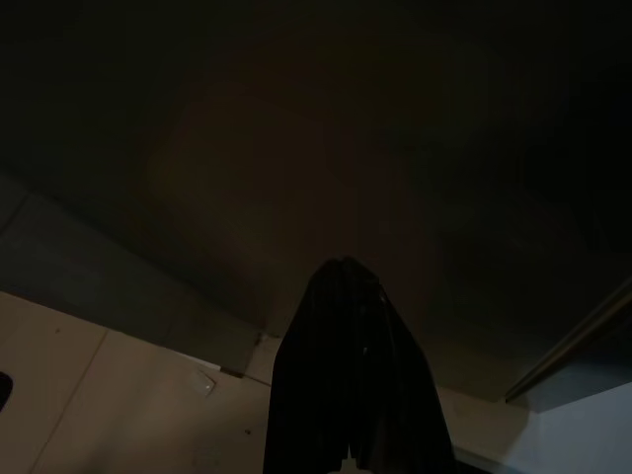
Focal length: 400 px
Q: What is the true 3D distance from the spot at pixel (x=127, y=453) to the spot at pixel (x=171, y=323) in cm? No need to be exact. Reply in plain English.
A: Estimated: 47 centimetres.
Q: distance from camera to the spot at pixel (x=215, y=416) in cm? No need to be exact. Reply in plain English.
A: About 90 centimetres.
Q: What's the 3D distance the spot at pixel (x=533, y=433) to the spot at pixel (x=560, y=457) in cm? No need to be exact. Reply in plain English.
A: That's roughly 5 centimetres.
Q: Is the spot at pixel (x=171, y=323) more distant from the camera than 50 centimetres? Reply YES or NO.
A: YES
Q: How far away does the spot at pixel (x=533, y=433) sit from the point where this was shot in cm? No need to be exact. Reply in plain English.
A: It's 70 centimetres away.
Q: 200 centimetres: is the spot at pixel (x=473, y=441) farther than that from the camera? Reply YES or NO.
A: NO
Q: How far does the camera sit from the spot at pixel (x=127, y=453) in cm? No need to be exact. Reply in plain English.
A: It's 91 centimetres away.
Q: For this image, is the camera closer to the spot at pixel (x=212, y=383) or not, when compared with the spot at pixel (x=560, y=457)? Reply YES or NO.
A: NO
